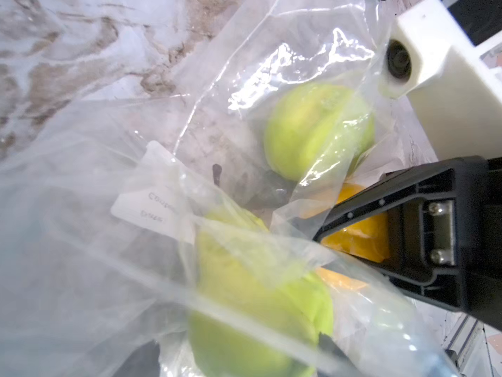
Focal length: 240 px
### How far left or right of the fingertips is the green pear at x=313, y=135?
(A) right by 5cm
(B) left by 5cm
(A) right by 5cm

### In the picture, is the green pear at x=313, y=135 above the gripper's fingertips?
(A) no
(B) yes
(B) yes

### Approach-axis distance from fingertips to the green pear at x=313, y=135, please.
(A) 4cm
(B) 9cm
(B) 9cm

